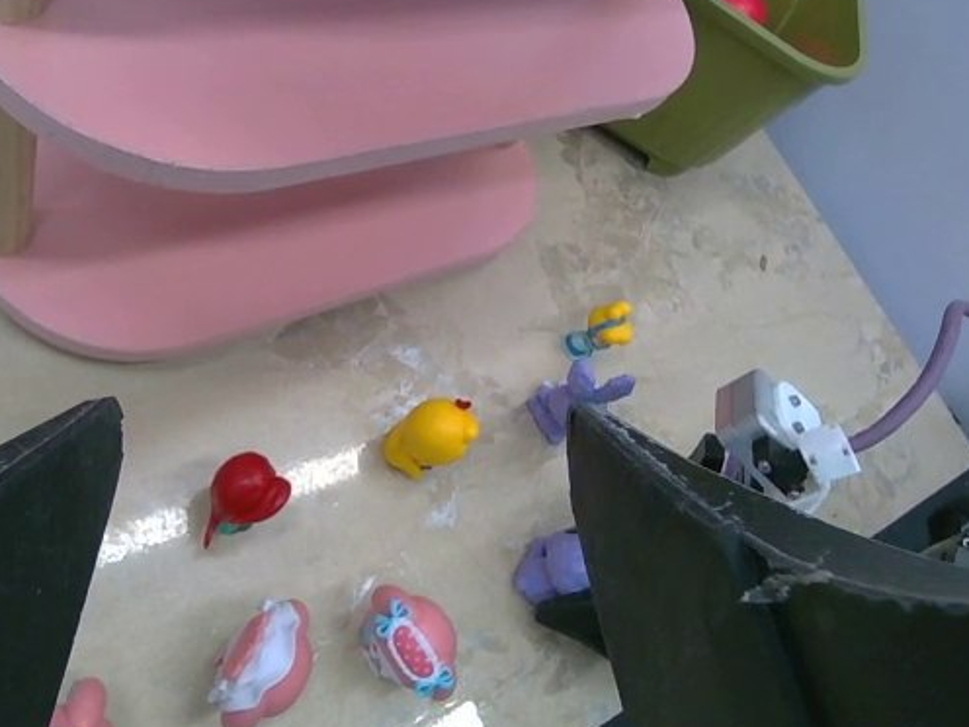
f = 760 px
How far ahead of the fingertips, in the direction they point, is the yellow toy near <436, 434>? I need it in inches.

5.4

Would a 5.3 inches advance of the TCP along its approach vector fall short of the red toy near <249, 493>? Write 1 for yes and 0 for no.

0

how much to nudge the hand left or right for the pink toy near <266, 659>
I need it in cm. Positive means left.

4.1

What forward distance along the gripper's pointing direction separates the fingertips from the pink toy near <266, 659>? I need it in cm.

1.7

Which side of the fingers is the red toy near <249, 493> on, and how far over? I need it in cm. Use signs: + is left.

5.5

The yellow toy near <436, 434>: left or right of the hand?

right

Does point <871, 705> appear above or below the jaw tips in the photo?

below

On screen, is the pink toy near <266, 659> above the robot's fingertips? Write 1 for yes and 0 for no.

0

